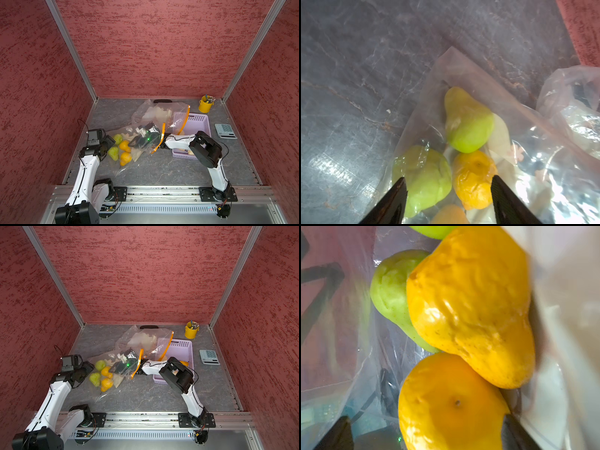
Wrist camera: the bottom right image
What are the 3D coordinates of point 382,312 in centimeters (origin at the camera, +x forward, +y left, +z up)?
(18.6, 5.5, 2.0)

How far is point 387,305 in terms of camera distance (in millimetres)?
176

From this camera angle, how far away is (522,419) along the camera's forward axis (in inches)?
6.51

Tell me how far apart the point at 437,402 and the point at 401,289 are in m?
0.08

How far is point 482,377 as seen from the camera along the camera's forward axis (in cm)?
13.6

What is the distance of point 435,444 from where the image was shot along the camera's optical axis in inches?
4.90

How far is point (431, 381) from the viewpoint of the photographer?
13.2 cm

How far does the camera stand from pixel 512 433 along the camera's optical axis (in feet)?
0.30

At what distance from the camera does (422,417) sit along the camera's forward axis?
0.13m

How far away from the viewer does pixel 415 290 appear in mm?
110

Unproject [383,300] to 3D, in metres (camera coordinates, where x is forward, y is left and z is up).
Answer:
(0.176, 0.051, 0.027)

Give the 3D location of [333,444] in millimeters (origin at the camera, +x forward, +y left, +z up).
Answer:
(82, 39, -32)

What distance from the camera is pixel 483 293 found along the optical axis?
0.341ft
